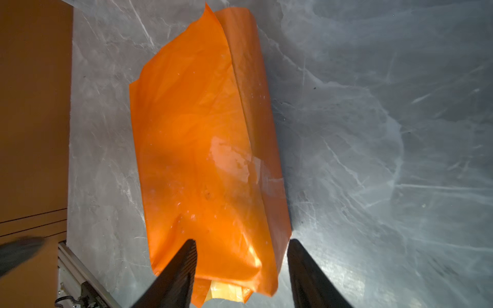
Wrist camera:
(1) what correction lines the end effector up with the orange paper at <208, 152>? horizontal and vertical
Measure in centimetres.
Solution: Left: 2.4 cm / up: 2.5 cm.
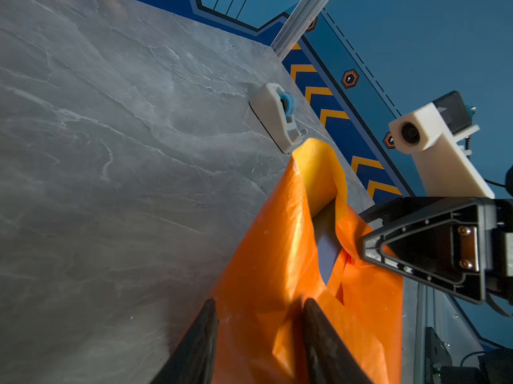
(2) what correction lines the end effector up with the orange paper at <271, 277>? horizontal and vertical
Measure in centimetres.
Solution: Right: 0.5 cm / up: 2.0 cm.
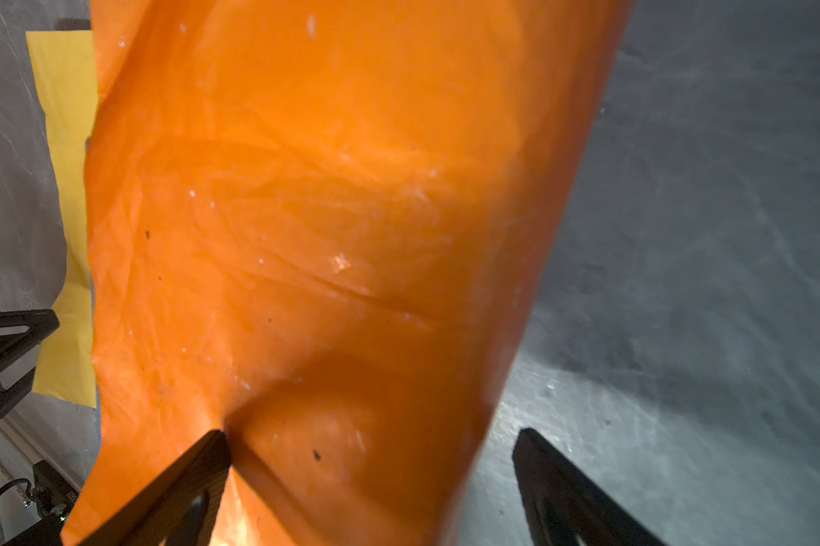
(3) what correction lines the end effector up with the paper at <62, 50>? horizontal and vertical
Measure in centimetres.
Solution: Left: 22.6 cm / up: 11.8 cm.
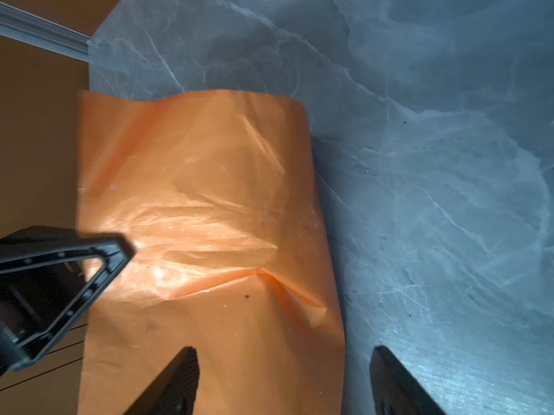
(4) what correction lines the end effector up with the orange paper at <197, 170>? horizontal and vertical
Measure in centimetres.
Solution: Left: 4.6 cm / up: 3.8 cm.
